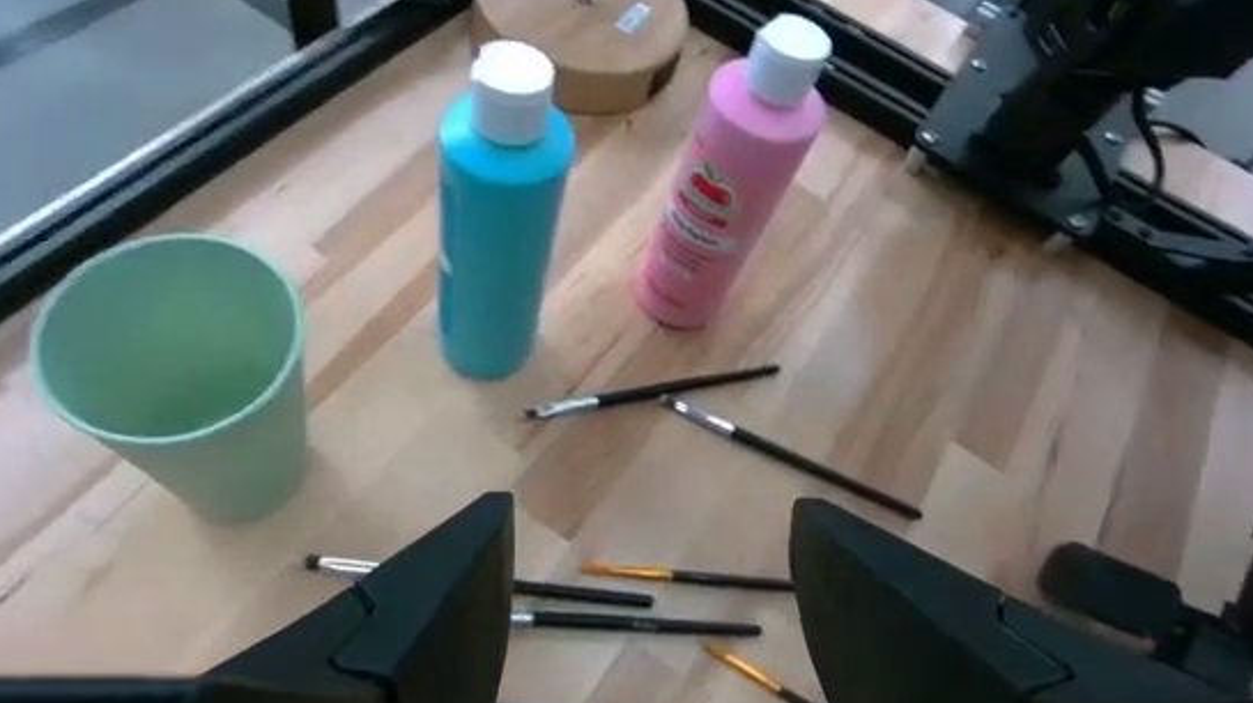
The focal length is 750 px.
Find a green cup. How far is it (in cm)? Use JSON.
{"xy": [171, 327], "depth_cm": 28.1}
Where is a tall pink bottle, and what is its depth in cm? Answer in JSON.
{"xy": [762, 118], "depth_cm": 29.5}
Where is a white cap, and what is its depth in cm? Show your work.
Location: (794, 42)
Edges: (753, 44), (817, 76)
Span in pixels = sqrt((817 - 753)^2 + (76 - 44)^2) = 72 px
Real span ≈ 2.7 cm
Depth = focal length * real span / span in pixels = 750 * 2.7 / 72 = 28.1 cm
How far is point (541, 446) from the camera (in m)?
0.36
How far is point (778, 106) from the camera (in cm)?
29.5
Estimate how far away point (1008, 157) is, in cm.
48.3
